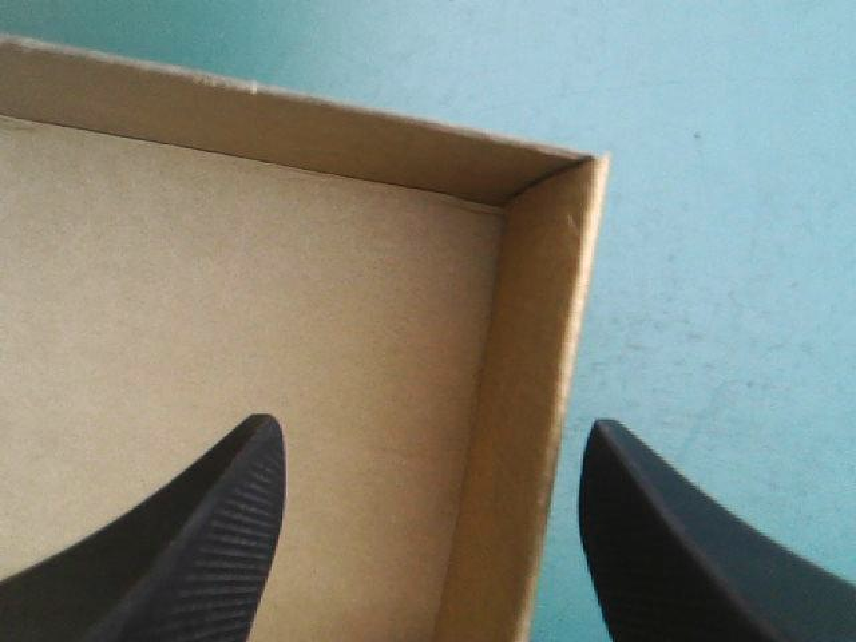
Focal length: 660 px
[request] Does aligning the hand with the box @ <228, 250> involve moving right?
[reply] Nope.
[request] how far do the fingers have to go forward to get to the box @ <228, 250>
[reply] 116 millimeters.
